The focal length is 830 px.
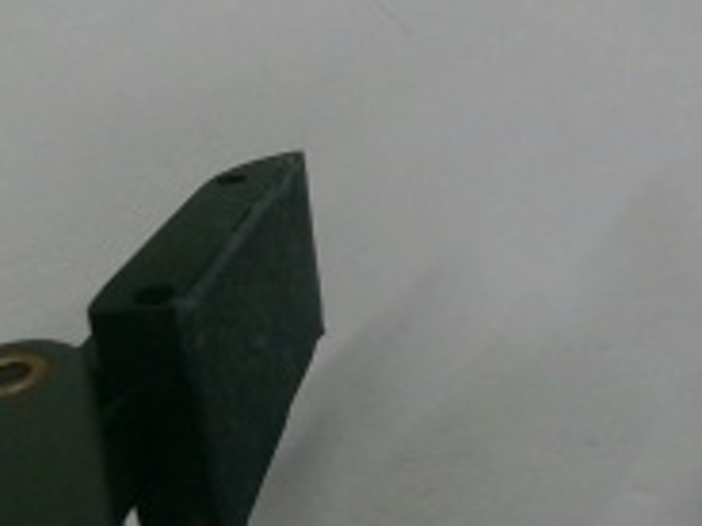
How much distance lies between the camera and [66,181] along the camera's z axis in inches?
5.70

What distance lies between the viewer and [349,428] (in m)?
0.12

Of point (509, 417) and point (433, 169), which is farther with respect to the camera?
point (433, 169)

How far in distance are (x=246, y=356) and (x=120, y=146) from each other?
0.245 feet

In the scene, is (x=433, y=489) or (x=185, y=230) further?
(x=433, y=489)

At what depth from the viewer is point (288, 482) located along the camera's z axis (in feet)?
0.39

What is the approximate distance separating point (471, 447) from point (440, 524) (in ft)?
0.04

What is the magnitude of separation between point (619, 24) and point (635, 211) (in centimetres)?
4.3

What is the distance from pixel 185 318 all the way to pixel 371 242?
65 millimetres

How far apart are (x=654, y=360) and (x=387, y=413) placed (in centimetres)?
4.1

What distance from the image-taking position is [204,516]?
7.9 centimetres

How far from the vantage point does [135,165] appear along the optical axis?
14.5 cm

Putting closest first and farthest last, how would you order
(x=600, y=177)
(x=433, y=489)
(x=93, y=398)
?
(x=93, y=398)
(x=433, y=489)
(x=600, y=177)

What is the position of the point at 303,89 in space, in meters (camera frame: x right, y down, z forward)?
(-0.008, -0.031, 0.151)

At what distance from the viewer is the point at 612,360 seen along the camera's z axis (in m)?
0.12

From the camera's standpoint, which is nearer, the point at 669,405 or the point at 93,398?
the point at 93,398

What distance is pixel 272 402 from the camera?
3.59 inches

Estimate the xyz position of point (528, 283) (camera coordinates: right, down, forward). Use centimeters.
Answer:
(2.8, 0.3, 12.9)

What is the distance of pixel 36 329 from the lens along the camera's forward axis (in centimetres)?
13.2

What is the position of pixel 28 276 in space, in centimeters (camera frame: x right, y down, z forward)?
(-4.7, 0.2, 13.7)

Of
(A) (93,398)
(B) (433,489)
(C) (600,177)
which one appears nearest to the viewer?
(A) (93,398)

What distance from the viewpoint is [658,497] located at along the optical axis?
112 mm

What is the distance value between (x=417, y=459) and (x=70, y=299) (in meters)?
0.06
